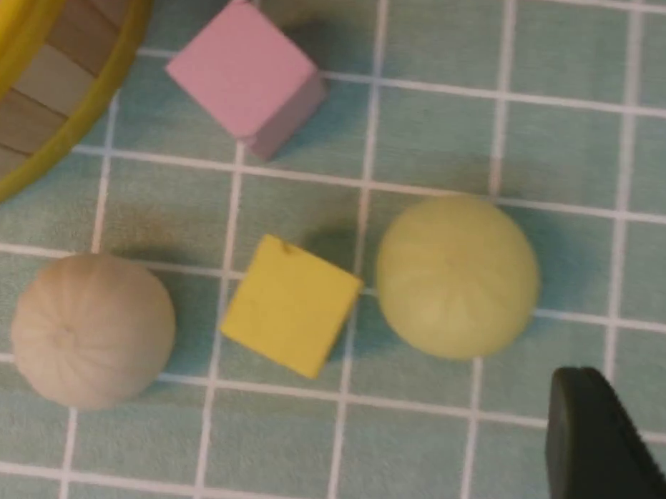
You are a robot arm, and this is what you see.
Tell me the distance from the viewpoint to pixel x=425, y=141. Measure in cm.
24.8 cm
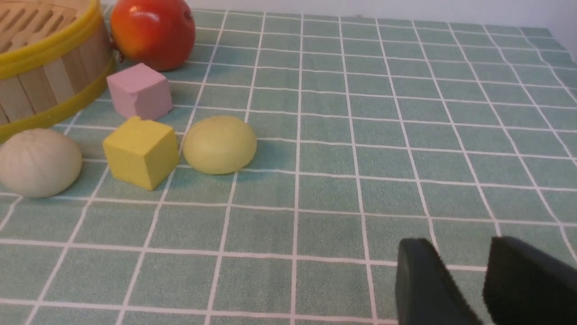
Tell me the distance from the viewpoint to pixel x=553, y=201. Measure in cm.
32.2 cm
